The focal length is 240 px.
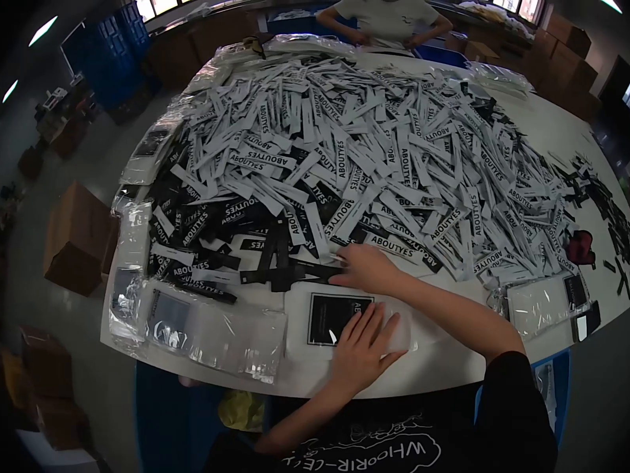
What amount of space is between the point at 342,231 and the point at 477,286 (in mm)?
293

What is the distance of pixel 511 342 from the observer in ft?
0.736

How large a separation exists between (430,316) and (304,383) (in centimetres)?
22.8

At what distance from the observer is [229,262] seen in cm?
44.1

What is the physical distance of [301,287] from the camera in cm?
40.2

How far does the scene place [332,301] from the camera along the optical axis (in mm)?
385

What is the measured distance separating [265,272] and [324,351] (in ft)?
0.585

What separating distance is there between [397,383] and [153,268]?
20.75 inches

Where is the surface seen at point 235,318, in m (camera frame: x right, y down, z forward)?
(-0.132, 0.133, 0.367)

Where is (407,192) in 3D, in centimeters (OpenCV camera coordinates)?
(17.5, -8.5, 43.3)

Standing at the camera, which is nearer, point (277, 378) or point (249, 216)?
point (277, 378)

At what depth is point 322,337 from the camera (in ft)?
1.186

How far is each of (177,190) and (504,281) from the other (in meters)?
0.724

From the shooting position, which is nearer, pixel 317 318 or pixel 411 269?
pixel 317 318

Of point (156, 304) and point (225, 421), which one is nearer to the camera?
point (156, 304)

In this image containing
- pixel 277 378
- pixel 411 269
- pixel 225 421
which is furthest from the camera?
pixel 225 421

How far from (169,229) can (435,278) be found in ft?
1.782

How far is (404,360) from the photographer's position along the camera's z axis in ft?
1.121

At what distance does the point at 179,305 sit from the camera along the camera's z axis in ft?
1.220

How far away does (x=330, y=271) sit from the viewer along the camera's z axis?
1.424ft

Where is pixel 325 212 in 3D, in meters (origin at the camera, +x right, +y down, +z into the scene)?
(0.020, -0.045, 0.463)

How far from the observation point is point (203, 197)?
1.539 ft

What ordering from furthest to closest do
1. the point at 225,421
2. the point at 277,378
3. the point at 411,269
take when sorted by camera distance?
the point at 225,421, the point at 411,269, the point at 277,378
